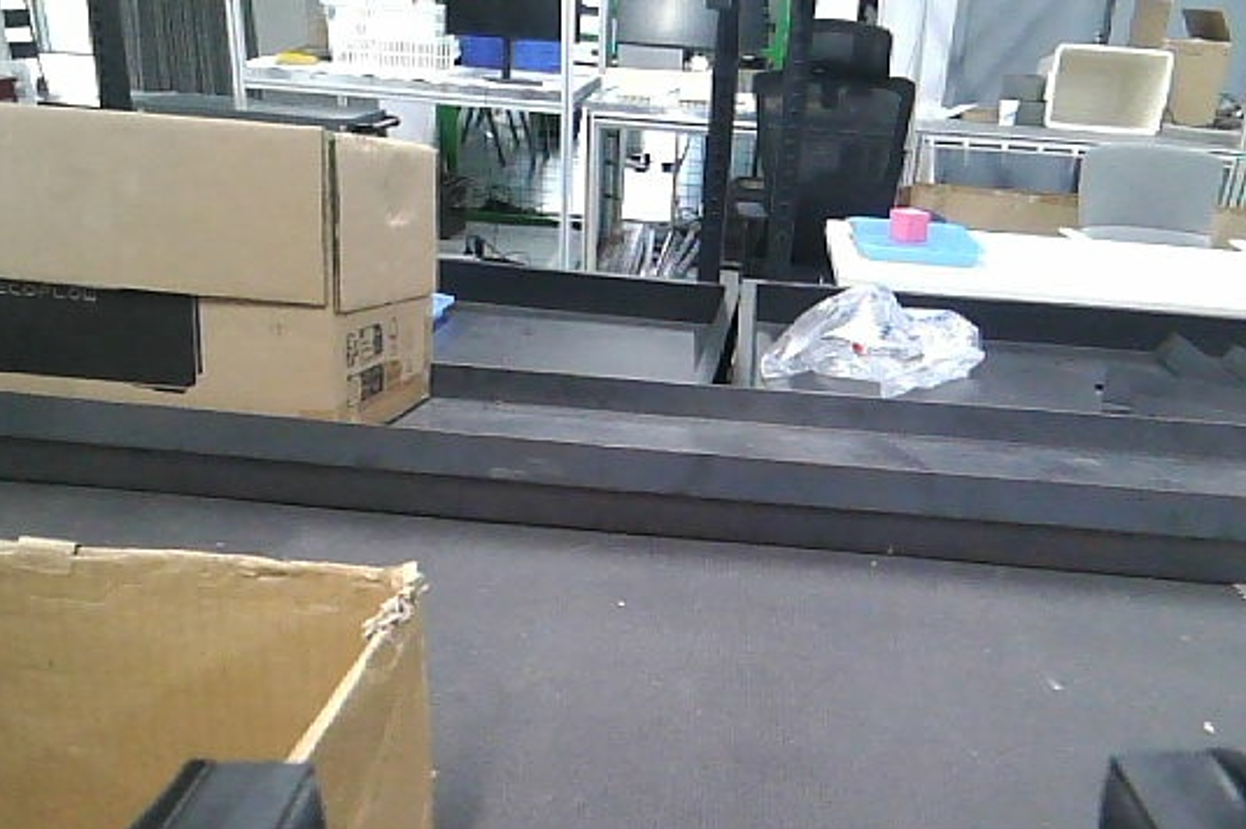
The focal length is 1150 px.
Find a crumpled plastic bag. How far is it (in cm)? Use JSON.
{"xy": [876, 343], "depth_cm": 162.8}
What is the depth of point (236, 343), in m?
0.933
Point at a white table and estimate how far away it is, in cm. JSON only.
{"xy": [1167, 266], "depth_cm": 231.8}
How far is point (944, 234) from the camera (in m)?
2.384
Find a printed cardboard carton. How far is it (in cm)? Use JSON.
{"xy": [192, 259], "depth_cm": 89.4}
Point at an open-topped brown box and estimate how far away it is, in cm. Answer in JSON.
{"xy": [192, 676], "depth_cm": 48.2}
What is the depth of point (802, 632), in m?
0.822
